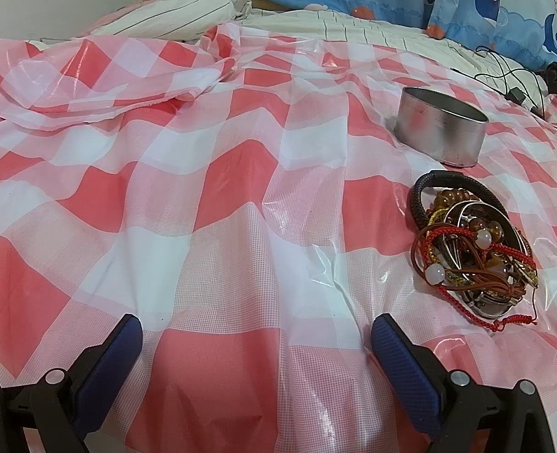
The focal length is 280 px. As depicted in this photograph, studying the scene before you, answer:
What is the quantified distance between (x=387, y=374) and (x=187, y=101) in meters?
0.26

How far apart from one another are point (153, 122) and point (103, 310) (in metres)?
0.17

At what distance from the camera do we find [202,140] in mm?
205

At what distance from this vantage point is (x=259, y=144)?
16.9 centimetres

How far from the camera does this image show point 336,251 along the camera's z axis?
5.41 inches

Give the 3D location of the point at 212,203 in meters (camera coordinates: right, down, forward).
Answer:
(-0.036, -0.013, 0.152)

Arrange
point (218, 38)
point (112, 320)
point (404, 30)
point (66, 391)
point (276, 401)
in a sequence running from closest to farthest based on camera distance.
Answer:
1. point (66, 391)
2. point (276, 401)
3. point (112, 320)
4. point (218, 38)
5. point (404, 30)

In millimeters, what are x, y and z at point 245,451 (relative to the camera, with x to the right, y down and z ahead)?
(-10, 75, 73)

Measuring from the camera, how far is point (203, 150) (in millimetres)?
195

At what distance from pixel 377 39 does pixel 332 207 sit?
0.72m

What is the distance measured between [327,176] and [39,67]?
0.35 meters

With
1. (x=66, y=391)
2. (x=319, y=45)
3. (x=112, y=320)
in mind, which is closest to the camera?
(x=66, y=391)

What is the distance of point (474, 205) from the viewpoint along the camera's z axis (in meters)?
0.14

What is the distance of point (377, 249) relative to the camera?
0.14m

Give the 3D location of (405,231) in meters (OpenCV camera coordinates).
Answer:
(0.073, 0.002, 0.151)

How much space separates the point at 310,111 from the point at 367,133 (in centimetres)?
5.0

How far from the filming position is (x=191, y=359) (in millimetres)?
95

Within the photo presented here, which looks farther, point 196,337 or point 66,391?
point 196,337

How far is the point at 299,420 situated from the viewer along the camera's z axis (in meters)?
0.08

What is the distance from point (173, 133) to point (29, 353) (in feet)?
0.62

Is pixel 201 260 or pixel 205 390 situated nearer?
pixel 205 390

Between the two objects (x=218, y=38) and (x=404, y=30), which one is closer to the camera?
(x=218, y=38)

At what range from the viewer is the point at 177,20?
490 mm
